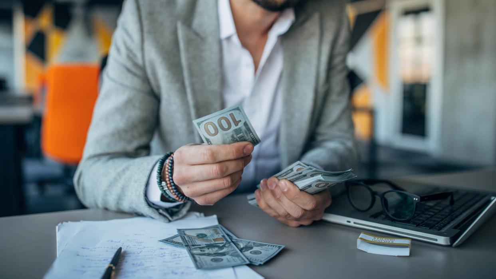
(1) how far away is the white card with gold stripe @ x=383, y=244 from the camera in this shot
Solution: 810 millimeters
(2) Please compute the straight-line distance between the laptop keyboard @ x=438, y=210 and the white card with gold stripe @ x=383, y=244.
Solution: 180 millimeters
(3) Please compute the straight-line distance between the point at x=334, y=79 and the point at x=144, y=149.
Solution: 499 millimeters
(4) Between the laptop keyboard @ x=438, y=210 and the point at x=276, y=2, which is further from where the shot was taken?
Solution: the point at x=276, y=2
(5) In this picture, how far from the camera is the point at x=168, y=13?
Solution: 1151 millimeters
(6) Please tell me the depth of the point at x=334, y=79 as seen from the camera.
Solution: 1342 millimeters
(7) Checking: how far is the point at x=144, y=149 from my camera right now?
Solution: 1123 millimeters
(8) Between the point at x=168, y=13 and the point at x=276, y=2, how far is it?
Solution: 226 millimeters
